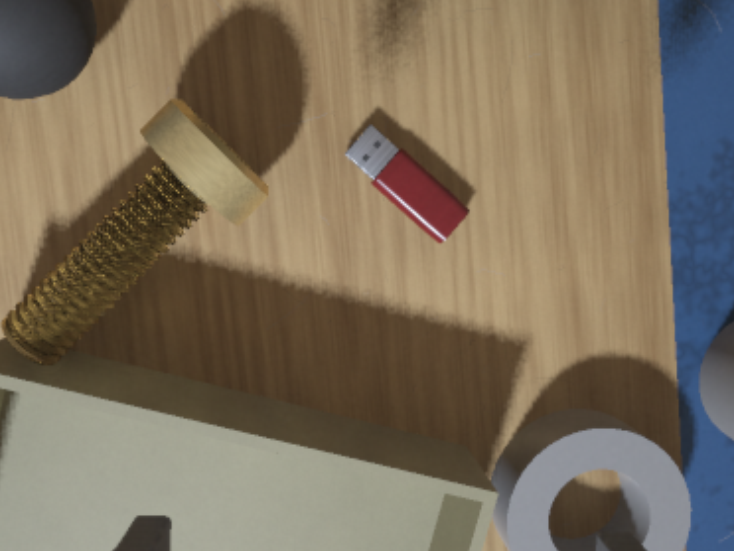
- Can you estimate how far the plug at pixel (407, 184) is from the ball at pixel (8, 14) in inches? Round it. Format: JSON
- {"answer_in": 5}
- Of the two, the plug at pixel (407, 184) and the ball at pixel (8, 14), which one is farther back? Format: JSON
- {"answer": "plug"}
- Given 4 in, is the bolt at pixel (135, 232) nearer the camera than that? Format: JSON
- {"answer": false}
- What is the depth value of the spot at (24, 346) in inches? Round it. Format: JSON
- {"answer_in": 7}
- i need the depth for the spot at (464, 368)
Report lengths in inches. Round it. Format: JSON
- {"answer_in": 9}
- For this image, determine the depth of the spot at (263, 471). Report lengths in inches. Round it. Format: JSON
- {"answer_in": 8}
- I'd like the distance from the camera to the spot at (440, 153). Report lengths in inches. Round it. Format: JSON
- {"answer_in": 8}
